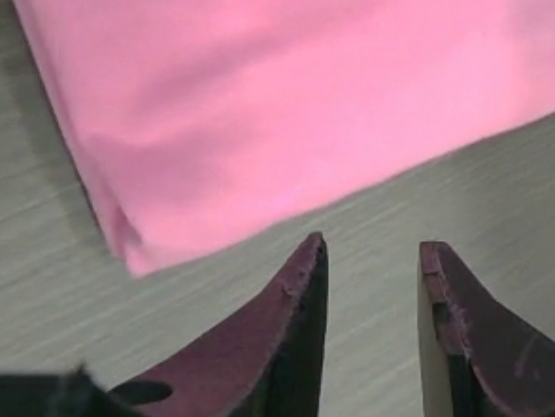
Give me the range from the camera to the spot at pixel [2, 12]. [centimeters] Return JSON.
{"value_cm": 23.1}
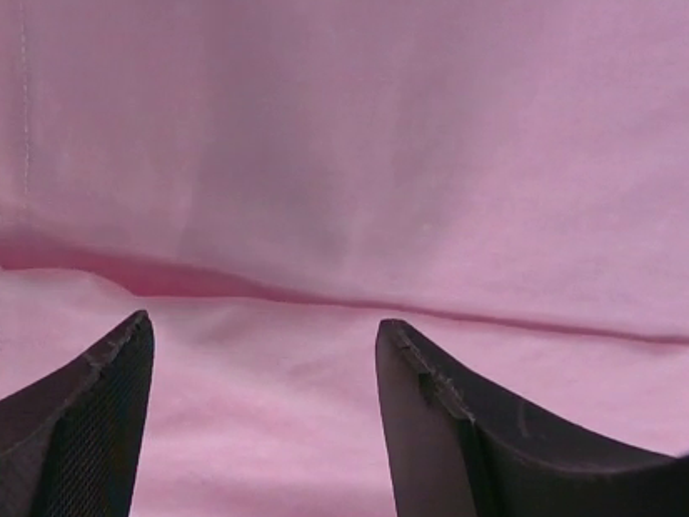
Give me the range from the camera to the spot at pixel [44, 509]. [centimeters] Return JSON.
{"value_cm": 7.4}
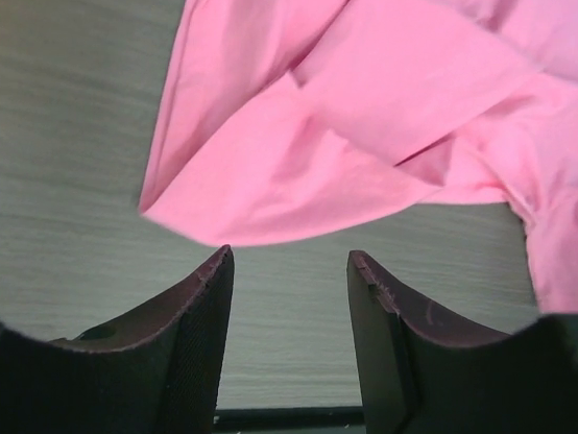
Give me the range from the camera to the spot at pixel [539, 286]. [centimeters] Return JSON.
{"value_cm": 43.9}
